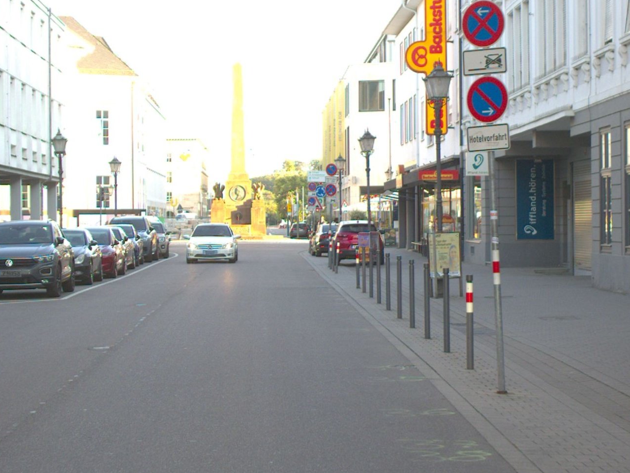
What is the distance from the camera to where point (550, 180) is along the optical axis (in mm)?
51041

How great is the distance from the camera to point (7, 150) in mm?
63563

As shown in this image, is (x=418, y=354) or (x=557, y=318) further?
(x=557, y=318)

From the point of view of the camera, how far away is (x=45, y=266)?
3312 centimetres

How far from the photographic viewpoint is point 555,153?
1998 inches

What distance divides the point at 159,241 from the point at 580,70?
26.9 meters

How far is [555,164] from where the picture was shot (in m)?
51.0

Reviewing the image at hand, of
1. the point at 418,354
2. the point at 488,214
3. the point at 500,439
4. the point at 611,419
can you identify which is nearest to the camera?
the point at 500,439

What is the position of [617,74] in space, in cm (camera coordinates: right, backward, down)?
(618, -3444, -329)

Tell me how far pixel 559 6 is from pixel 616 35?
7.55 meters

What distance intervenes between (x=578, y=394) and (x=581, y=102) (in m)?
24.2

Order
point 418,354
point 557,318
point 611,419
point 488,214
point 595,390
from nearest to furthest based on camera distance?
point 611,419 → point 595,390 → point 418,354 → point 557,318 → point 488,214

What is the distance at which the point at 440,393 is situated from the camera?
588 inches

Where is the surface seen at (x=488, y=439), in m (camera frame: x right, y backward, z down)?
(1.23, -11.90, 1.42)

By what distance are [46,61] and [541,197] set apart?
31039 millimetres

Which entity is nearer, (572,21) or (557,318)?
(557,318)

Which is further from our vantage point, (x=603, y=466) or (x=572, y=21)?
(x=572, y=21)

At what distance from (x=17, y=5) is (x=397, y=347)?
1959 inches

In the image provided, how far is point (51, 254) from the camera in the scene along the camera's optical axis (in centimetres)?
3324

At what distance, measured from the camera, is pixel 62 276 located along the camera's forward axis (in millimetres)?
33254

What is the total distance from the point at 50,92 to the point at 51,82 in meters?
0.70

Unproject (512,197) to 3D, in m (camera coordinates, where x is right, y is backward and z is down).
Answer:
(5.96, -50.98, -1.17)

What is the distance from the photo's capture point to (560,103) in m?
41.4
